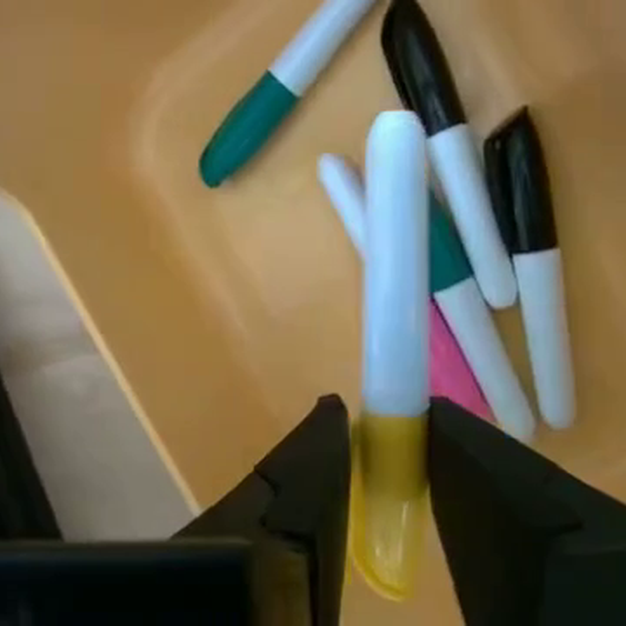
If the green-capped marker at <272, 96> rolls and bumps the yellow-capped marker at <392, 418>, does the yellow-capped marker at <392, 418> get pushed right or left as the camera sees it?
right
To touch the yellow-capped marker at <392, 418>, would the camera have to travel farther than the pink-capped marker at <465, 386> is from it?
no
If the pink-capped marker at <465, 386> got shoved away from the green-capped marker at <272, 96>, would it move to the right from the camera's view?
yes
